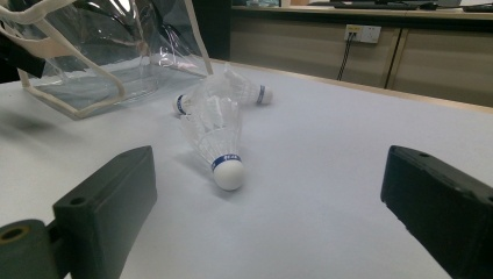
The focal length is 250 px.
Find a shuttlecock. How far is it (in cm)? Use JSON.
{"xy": [211, 124], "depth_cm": 22.2}
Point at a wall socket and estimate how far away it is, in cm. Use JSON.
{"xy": [366, 31], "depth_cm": 134.2}
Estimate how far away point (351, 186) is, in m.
0.21
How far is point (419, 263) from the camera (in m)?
0.15
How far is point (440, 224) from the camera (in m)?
0.07
